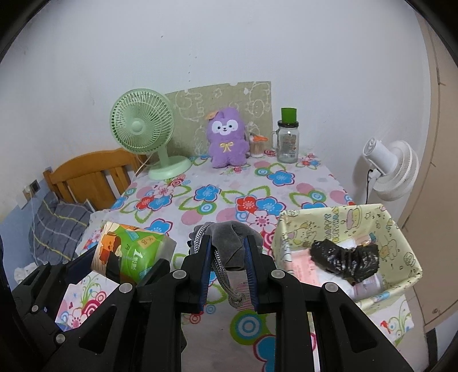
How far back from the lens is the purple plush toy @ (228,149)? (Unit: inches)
~22in
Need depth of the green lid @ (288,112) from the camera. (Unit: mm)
~484mm
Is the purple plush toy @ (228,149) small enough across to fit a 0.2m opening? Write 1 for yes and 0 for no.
1
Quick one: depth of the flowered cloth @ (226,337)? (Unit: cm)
~18cm
